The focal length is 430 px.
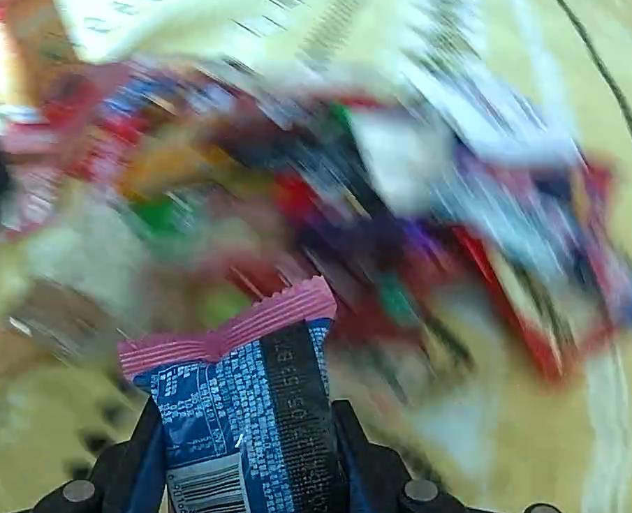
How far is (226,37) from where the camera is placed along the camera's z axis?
1.465ft

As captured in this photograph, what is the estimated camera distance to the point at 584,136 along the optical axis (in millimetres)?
307

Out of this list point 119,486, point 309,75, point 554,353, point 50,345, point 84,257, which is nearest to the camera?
point 119,486

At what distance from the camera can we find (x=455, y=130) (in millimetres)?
234

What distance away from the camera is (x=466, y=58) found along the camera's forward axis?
39.4 cm

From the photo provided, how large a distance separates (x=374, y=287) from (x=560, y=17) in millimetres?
582

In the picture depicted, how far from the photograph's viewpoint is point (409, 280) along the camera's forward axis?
19.3 centimetres

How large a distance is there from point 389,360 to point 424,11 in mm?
485

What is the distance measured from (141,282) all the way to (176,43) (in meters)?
0.364

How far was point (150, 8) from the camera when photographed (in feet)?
1.853

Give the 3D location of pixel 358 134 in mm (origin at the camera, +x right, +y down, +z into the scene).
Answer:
(22, -61, 209)

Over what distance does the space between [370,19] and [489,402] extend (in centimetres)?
45.6

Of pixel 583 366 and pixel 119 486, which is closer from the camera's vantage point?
pixel 119 486

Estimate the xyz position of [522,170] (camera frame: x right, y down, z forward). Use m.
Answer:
(0.117, -0.050, 0.219)

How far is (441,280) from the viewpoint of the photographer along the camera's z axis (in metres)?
0.196

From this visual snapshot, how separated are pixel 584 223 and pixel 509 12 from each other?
45.0 centimetres

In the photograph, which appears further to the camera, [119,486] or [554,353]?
[554,353]

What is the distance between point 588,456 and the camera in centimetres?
15.5

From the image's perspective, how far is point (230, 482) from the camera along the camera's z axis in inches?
3.30

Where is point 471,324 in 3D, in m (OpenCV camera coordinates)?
(0.079, 0.032, 0.206)

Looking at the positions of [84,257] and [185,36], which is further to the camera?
[185,36]

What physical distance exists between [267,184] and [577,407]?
0.210m

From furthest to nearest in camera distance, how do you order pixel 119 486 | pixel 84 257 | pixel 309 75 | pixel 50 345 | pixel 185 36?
1. pixel 185 36
2. pixel 309 75
3. pixel 84 257
4. pixel 50 345
5. pixel 119 486
